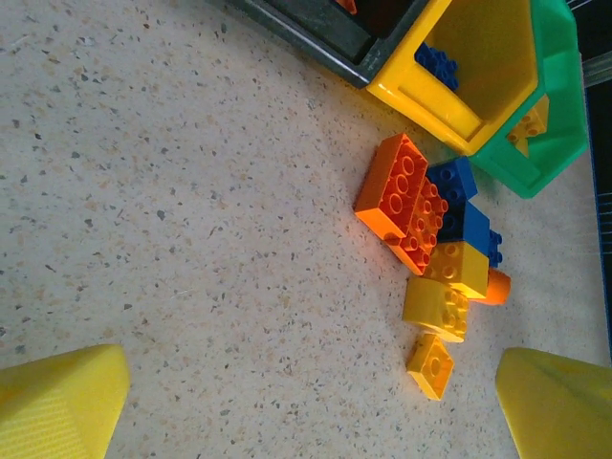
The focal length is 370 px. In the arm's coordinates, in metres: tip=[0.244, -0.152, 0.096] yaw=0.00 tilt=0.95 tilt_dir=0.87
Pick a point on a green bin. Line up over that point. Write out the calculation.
Green bin: at (559, 106)
Where the gripper would land: (175, 339)
Offset right in the image ≈ 0.328 m
Offset up in the image ≈ 0.201 m
Image right, in the arm's axes = (cos(yaw), sin(yaw)) = (cos(0.00), sin(0.00)) = (1.000, 0.000)
Image up, in the arm's axes = (-sin(yaw), cos(yaw)) = (0.000, 1.000)
Move = offset right * image right + offset up * image up = 0.328 * (1.000, 0.000) + 0.201 * (0.000, 1.000) = (0.328, 0.201) m
New position = tip + move = (0.244, -0.152) + (0.328, 0.201) = (0.572, 0.049) m
Distance to move = sqrt(0.328^2 + 0.201^2) = 0.385 m
Already lined up (within 0.02 m)? 0.385 >= 0.02, so no
